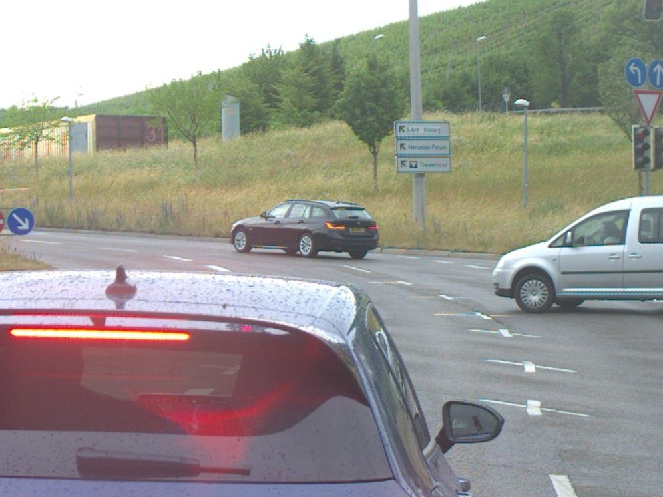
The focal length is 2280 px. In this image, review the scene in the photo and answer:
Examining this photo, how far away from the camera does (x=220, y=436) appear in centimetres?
477

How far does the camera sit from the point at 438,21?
6808cm

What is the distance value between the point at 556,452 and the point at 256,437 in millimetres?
12551

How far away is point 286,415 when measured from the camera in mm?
4908

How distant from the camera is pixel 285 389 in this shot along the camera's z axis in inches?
197

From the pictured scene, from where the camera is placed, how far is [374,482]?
4.72 metres

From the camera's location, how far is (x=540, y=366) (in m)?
25.4

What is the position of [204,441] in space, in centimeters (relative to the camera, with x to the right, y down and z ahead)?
(-27, 41, 484)

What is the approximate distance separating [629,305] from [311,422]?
32500mm

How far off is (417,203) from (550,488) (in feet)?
194

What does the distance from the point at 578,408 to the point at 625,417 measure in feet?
2.30

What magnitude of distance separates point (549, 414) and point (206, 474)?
15.3 meters

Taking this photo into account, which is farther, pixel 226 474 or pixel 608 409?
pixel 608 409

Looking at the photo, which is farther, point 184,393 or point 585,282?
point 585,282

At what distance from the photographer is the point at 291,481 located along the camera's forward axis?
472 cm

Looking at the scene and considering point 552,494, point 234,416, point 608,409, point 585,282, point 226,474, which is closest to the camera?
point 226,474

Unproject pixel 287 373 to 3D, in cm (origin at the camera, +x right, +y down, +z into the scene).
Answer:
(-10, 27, 499)

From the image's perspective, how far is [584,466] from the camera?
16.2 metres

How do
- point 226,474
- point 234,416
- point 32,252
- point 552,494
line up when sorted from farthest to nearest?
point 32,252, point 552,494, point 234,416, point 226,474

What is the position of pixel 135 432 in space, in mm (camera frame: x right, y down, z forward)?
(-421, 393, 4882)

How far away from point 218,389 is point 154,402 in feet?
0.58

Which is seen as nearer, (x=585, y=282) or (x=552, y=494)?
(x=552, y=494)

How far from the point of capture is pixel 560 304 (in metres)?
35.3
